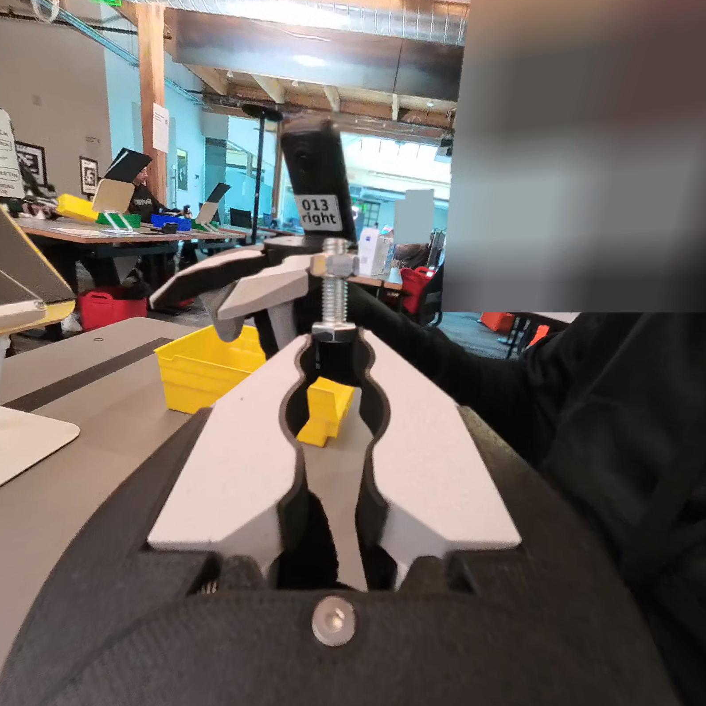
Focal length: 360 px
Does the surface at (241, 594) appear closer to the camera than the surface at (302, 65) in this picture? Answer: Yes
Out of the surface at (391, 50) and the surface at (84, 560), which one is the farther away? Answer: surface at (391, 50)
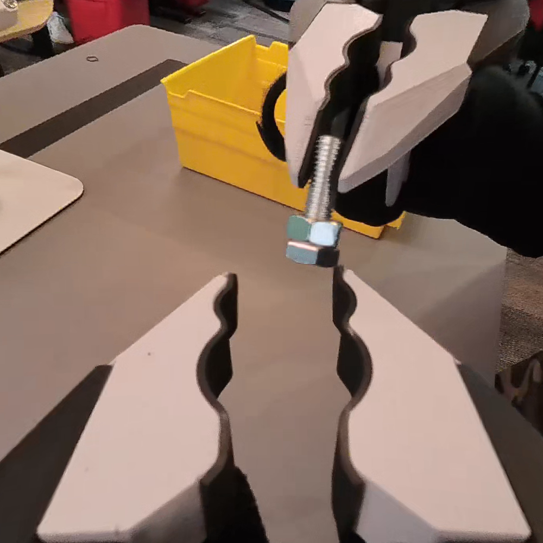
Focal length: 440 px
Does the surface at (133, 453) appear closer to the camera than the surface at (430, 60) in this picture? Answer: Yes
Out of the surface at (125, 181) and the surface at (177, 16), which one is the farther away? Answer: surface at (177, 16)
